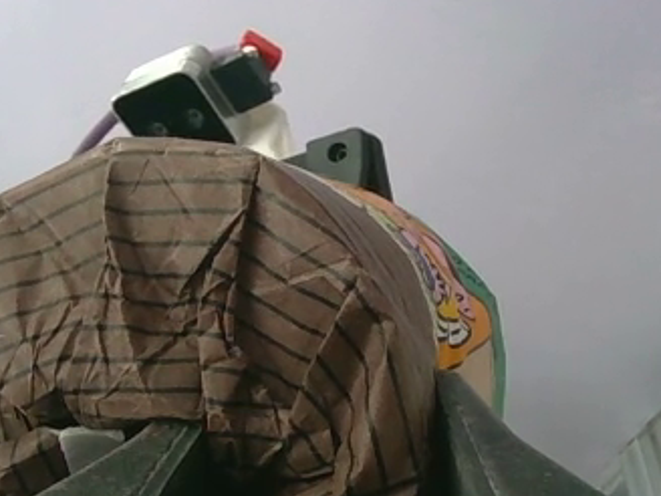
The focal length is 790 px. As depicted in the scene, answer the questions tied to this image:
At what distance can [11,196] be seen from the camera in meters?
0.130

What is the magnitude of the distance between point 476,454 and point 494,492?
0.039 ft

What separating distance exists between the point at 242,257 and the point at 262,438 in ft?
0.088

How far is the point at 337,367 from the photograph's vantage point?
0.381ft

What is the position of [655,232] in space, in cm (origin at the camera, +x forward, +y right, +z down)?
(70.4, 29.5, -1.4)

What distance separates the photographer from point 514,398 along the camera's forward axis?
0.792 metres

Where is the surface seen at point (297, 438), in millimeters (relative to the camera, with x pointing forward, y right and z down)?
(114, -5, 28)

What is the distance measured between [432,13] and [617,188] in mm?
225

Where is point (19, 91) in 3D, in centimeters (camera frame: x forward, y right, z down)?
(78.4, -30.0, -15.1)

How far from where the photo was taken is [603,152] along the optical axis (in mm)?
690

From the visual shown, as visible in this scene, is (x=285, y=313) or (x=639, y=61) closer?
(x=285, y=313)

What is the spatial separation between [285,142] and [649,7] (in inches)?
17.50

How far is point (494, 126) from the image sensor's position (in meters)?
0.703

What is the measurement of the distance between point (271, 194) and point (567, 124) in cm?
61.6

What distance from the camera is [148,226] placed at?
0.401 feet

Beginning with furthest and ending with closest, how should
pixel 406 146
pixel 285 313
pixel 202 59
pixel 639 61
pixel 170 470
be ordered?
pixel 406 146 > pixel 639 61 > pixel 202 59 > pixel 285 313 > pixel 170 470

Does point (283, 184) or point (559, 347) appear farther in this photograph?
point (559, 347)

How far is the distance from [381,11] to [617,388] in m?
0.424

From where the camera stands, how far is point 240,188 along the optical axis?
0.398 ft

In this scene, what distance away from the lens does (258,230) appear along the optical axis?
0.395 ft

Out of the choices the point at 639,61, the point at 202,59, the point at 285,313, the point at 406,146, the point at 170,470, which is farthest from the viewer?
the point at 406,146

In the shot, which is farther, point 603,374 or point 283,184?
point 603,374

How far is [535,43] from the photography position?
67.3 cm
